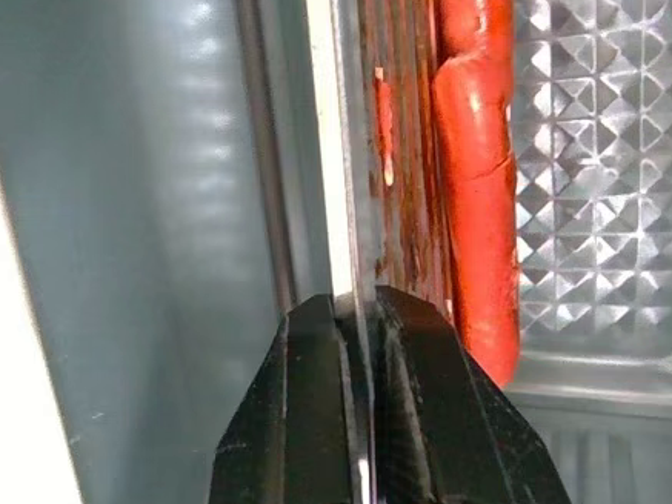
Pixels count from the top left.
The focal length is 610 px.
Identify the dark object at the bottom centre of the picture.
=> It looks like the black fingers of a gripper.
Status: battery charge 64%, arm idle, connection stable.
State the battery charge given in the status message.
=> The battery charge is 64%.
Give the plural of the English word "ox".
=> Oxen
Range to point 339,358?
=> Along the camera's viewing axis, point 339,358 is 2.9 in out.
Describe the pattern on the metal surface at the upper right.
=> It has a grid of raised, shiny, pyramid-like diamond shapes.
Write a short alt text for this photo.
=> A dark gripper reaches down beside a red sausage in a shiny metal appliance or tray.
